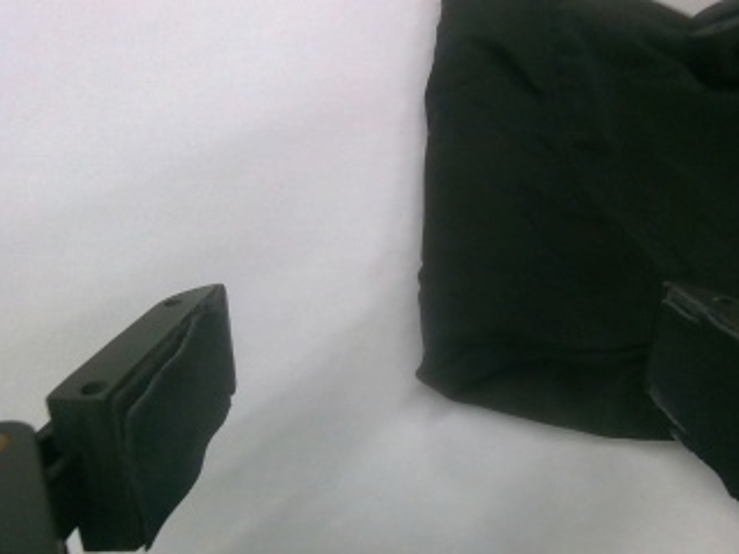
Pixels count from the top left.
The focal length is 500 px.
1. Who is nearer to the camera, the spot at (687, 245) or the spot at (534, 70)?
the spot at (687, 245)
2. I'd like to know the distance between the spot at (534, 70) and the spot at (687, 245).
97 mm
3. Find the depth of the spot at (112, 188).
161 mm
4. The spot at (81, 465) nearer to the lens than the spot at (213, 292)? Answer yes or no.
yes
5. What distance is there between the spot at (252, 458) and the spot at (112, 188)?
97 mm
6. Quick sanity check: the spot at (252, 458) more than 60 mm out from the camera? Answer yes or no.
yes
